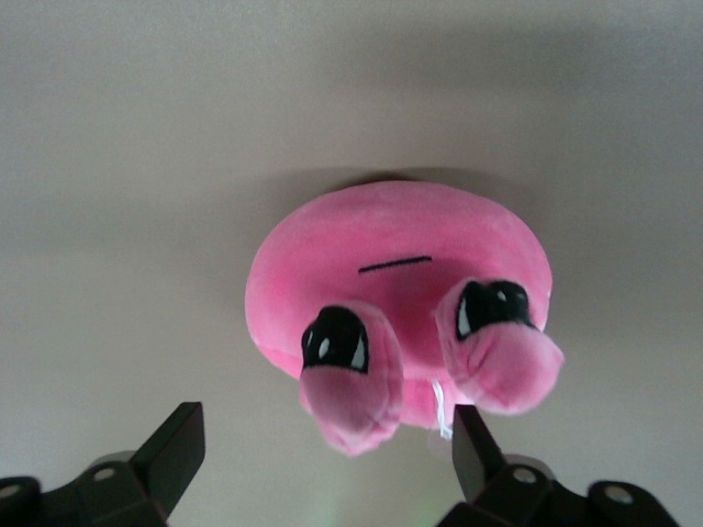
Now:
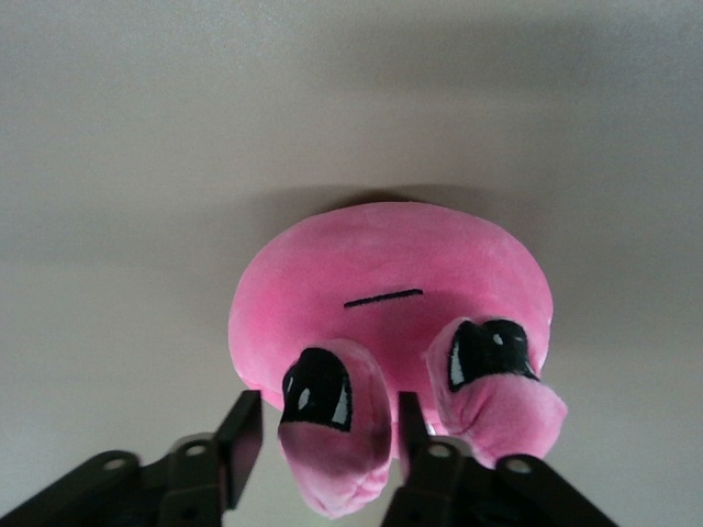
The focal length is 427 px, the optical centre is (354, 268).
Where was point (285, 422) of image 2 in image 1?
[307, 368]
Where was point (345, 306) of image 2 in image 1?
[359, 272]
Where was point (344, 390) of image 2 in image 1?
[361, 339]
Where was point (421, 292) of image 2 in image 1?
[430, 259]
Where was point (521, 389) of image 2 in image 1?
[522, 335]
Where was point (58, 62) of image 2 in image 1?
[89, 45]
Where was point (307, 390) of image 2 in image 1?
[326, 340]
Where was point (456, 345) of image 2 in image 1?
[463, 300]
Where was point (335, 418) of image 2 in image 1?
[354, 363]
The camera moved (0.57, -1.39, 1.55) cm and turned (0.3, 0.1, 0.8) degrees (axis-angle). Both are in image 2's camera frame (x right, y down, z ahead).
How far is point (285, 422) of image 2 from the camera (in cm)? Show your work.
Match in image 1: (307, 368)
Lens distortion: small
Corrected for the turn = (307, 368) rotated by (-0.3, -0.1, -0.8) degrees = (308, 371)
Shift in y = 371 − 422 = -51 px
Pixels from centre = 371 − 268 = 103 px
Depth = (focal length × move down − pixels from centre × move ahead) / shift = (427 × (-1.39) − 103 × 1.55) / (-51) = (-593.53 − 159.65) / (-51) = -753.18 / (-51) = 14.8 cm
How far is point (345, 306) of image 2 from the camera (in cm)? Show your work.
Match in image 1: (359, 272)
Lens distortion: small
Corrected for the turn = (359, 272) rotated by (-0.3, -0.1, -0.8) degrees = (358, 274)
Shift in y = 274 − 306 = -32 px
Pixels from centre = 274 − 268 = 6 px
Depth = (focal length × move down − pixels from centre × move ahead) / shift = (427 × (-1.39) − 6 × 1.55) / (-32) = (-593.53 − 9.3) / (-32) = -602.83 / (-32) = 18.8 cm
